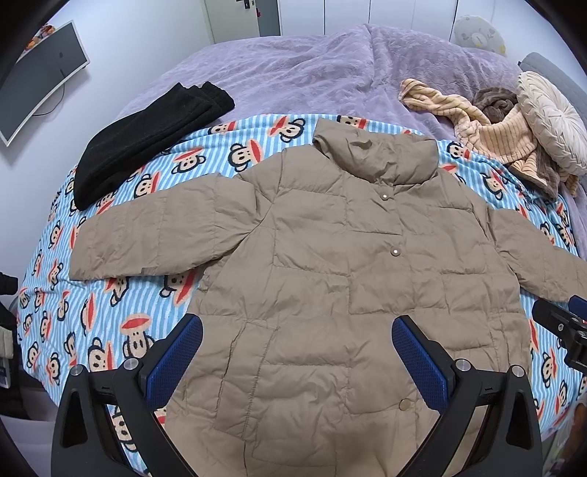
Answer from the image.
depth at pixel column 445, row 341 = 22.0 cm
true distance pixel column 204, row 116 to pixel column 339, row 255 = 44.4 cm
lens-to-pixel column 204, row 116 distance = 43.5 cm
